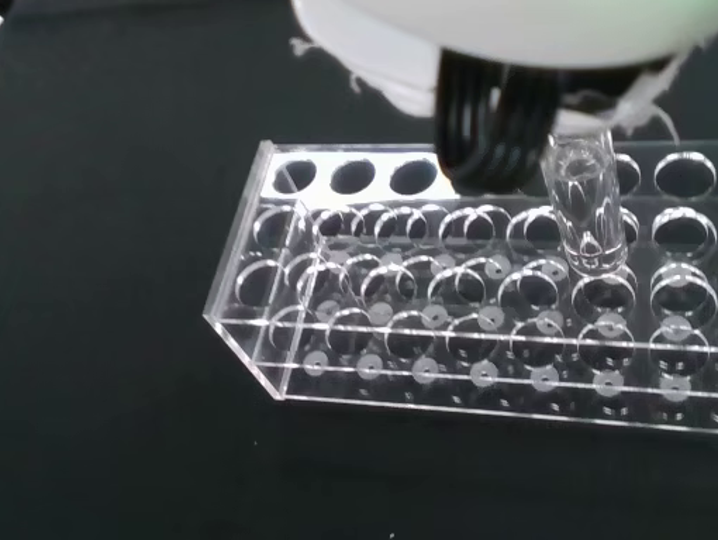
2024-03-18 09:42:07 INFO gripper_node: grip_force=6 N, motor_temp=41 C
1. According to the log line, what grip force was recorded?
6 N
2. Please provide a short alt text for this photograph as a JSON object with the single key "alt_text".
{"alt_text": "A robot gripper above a clear acrylic rack with a glass tube, on a dark surface"}
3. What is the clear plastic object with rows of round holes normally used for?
Holding test tubes upright
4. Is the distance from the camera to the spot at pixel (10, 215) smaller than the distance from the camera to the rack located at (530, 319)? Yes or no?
No.
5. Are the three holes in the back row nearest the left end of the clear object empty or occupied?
Empty
